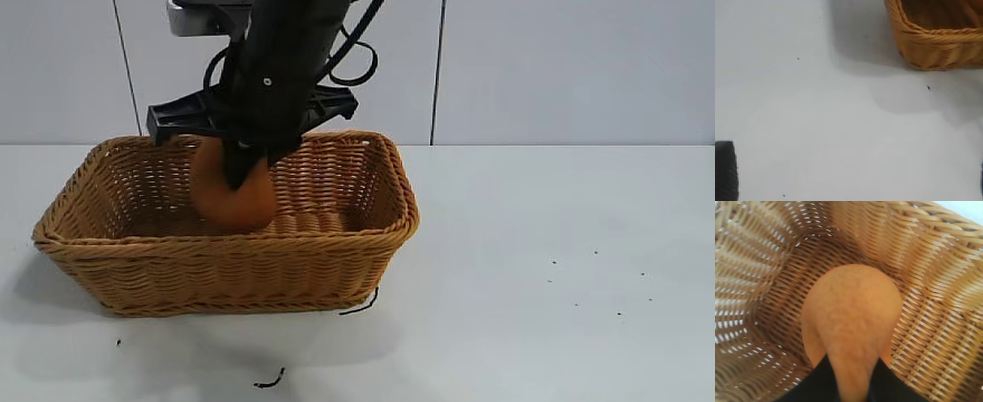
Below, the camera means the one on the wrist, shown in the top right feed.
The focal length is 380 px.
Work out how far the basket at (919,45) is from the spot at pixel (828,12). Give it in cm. Estimated: 17.7 cm.
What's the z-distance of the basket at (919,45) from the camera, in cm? It's about 40.2 cm away.
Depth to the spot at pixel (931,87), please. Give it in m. It's about 0.455 m away.
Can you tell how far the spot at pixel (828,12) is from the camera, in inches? 20.9 in from the camera.
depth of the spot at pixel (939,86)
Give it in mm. Roughly 456 mm.
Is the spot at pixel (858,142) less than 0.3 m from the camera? No
